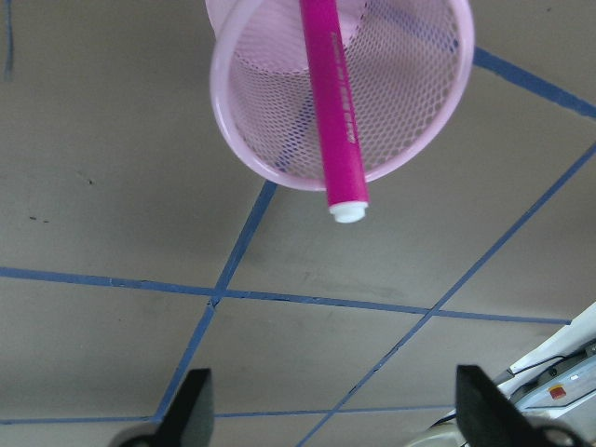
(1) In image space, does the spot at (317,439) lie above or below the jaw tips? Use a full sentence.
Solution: The spot at (317,439) appears below the jaw tips in the picture.
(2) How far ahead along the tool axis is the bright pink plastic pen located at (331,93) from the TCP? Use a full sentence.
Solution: Only counting the approach direction, the bright pink plastic pen located at (331,93) is forward of the fingertip plane by 0.3in.
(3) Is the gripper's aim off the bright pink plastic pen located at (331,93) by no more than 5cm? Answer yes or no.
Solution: No.
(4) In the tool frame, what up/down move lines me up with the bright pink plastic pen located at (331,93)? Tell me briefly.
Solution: The gripper should go 4.1in up.
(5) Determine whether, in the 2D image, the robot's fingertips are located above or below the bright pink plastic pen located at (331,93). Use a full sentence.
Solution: In the 2D image, the robot's fingertips are below the bright pink plastic pen located at (331,93).
